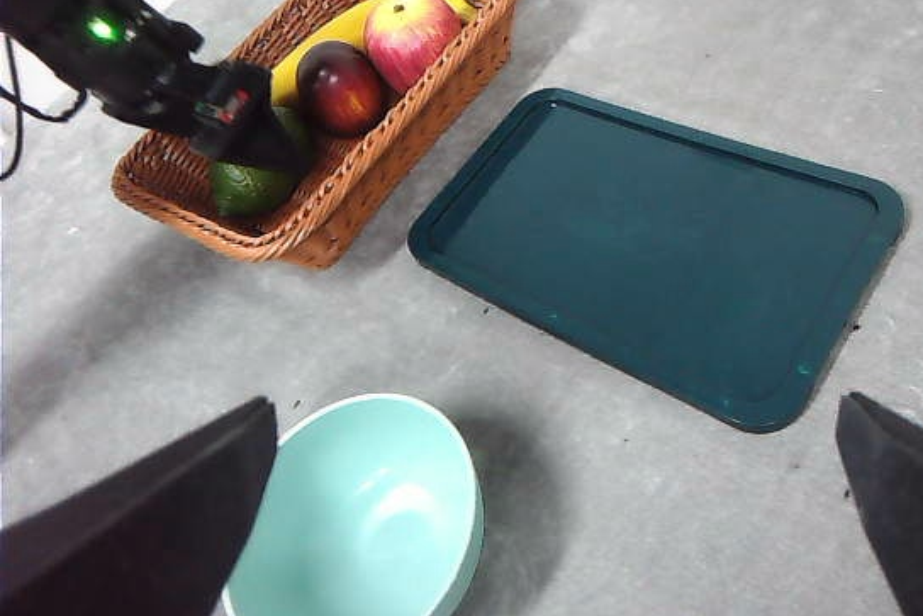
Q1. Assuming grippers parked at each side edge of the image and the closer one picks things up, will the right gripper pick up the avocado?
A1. No

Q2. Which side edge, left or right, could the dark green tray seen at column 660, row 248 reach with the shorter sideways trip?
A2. Right

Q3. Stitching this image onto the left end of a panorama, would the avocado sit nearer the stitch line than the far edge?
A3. No

